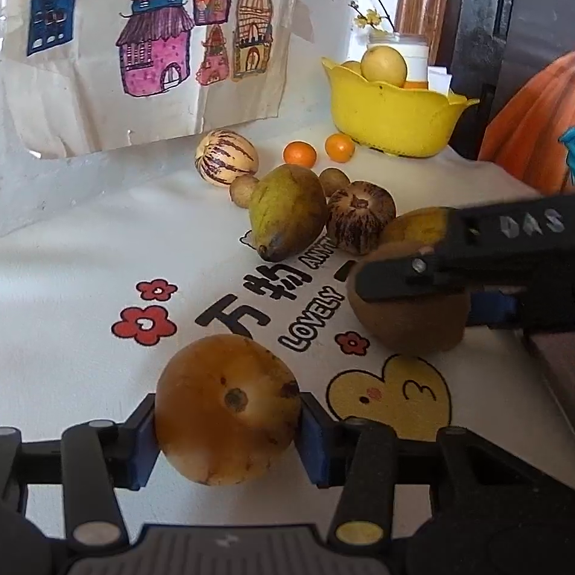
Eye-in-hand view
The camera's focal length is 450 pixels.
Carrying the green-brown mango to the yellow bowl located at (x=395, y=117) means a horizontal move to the right in the frame.
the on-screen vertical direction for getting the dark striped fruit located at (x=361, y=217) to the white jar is up
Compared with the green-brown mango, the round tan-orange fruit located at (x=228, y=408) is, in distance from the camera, closer.
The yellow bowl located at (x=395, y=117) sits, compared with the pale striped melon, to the right in the photo.
